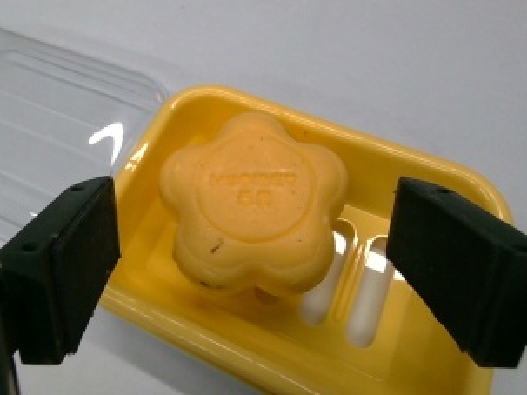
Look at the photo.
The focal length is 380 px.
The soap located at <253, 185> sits 12.0 cm from the camera.
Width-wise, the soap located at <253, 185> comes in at 5.9 cm.
